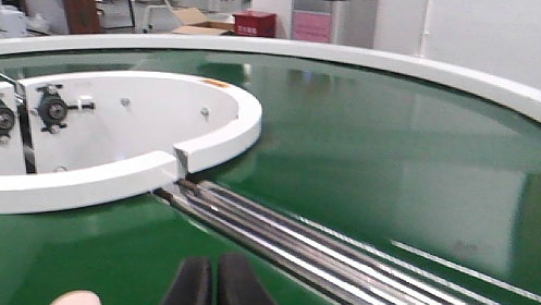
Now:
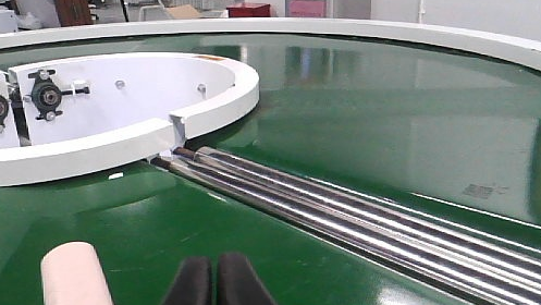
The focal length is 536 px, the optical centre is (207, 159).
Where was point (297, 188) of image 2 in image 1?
[292, 233]
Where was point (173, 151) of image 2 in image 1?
[175, 182]
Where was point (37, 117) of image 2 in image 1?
[42, 129]
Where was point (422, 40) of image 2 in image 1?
[423, 76]
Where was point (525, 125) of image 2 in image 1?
[513, 179]
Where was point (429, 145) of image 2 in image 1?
[421, 194]
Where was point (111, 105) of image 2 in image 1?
[115, 121]
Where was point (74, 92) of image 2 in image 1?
[80, 107]
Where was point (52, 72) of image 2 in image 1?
[60, 87]
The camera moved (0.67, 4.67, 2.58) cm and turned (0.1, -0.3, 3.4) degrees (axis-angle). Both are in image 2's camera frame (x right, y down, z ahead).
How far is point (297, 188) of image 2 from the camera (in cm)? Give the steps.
Match in image 1: (292, 233)
Lens distortion: small
Corrected for the turn = (292, 233) rotated by (-0.1, 0.3, -3.4) degrees = (299, 229)
Shift in y = 229 - 188 = 41 px
Pixels from centre = 229 - 159 = 70 px
Depth = (focal length * move down - pixels from centre * move ahead) / shift = (536 * 4.67 - 70 * 2.58) / 41 = (2503.12 - 180.6) / 41 = 2322.52 / 41 = 56.6 cm
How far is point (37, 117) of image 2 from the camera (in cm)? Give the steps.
Match in image 1: (42, 129)
Lens distortion: small
Corrected for the turn = (42, 129) rotated by (-0.1, 0.3, -3.4) degrees = (44, 140)
Shift in y = 140 - 117 = 23 px
Pixels from centre = 140 - 159 = -19 px
Depth = (focal length * move down - pixels from centre * move ahead) / shift = (536 * 4.67 - (-19) * 2.58) / 23 = (2503.12 - (-49.02)) / 23 = 2552.14 / 23 = 111.0 cm
